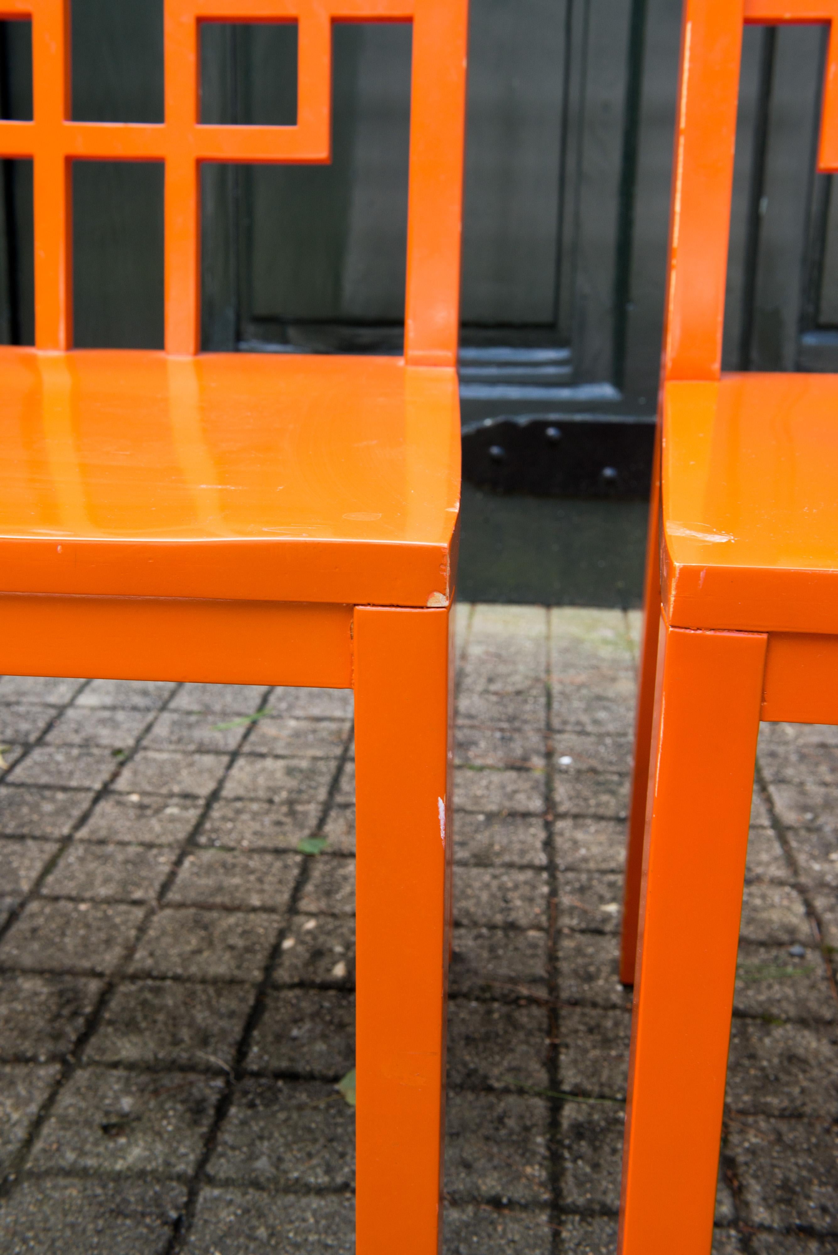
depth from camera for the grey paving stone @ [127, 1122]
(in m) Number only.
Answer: 1.183
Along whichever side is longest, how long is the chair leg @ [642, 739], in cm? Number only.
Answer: 39.6
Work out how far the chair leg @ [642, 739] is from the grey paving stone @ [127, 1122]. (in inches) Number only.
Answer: 17.6
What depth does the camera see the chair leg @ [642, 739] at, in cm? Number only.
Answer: 125.6
